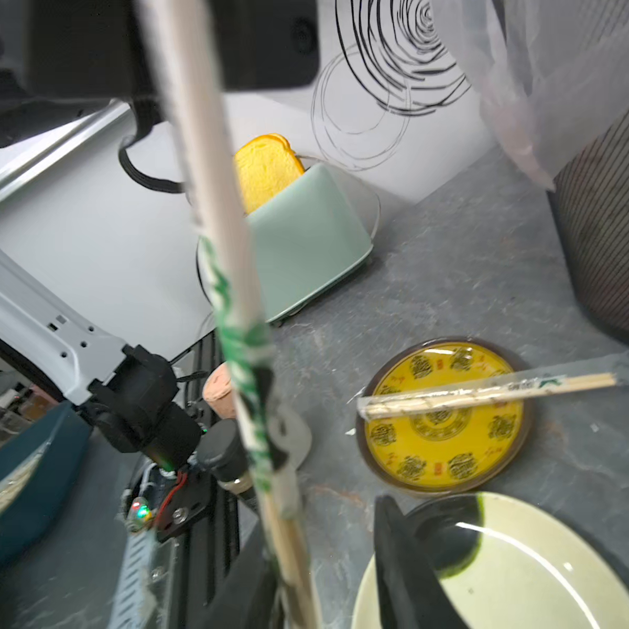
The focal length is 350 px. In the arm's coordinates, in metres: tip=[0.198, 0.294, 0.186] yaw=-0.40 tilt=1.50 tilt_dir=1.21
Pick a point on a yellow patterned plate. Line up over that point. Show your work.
Yellow patterned plate: pixel (432, 453)
Spot straight below the gripper: below the image
Offset right in the image ≈ 0.001 m
Offset up in the image ≈ 0.135 m
Image right, in the arm's axes = (cos(yaw), sin(yaw)) = (cos(-0.40), sin(-0.40)) = (0.921, -0.389)
Image up, in the arm's axes = (-sin(yaw), cos(yaw)) = (0.389, 0.921)
Move = offset right × image right + offset up × image up = 0.001 × (0.921, -0.389) + 0.135 × (0.389, 0.921) = (0.053, 0.124) m
Target = tip + move = (0.198, 0.294) + (0.053, 0.124) = (0.251, 0.418) m
Length of the move = √(0.053² + 0.124²) = 0.135 m
Lined up already (within 0.02 m)? 0.135 ≥ 0.02, so no
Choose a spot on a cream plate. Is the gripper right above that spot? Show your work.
Cream plate: pixel (523, 575)
Spot straight below the gripper: below the image
Offset right in the image ≈ 0.034 m
Offset up in the image ≈ 0.046 m
Image right, in the arm's axes = (cos(yaw), sin(yaw)) = (cos(-0.40), sin(-0.40)) = (0.921, -0.389)
Image up, in the arm's axes = (-sin(yaw), cos(yaw)) = (0.389, 0.921)
Move = offset right × image right + offset up × image up = 0.034 × (0.921, -0.389) + 0.046 × (0.389, 0.921) = (0.049, 0.029) m
Target = tip + move = (0.198, 0.294) + (0.049, 0.029) = (0.247, 0.323) m
Length of the move = √(0.049² + 0.029²) = 0.057 m
Lined up (within 0.02 m)? 0.057 ≥ 0.02, so no
